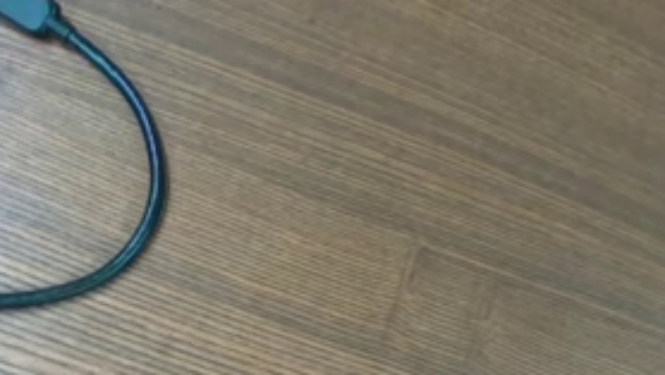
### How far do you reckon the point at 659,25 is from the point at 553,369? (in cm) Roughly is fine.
Looks like 19 centimeters.

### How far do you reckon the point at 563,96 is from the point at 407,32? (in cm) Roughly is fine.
Looks like 8 centimeters.

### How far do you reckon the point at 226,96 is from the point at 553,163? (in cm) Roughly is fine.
Looks like 15 centimeters.

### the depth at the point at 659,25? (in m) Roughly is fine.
Maybe 0.39 meters.

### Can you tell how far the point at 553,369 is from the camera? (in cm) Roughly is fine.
31 centimeters or so.

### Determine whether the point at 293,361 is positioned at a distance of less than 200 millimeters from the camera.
No.

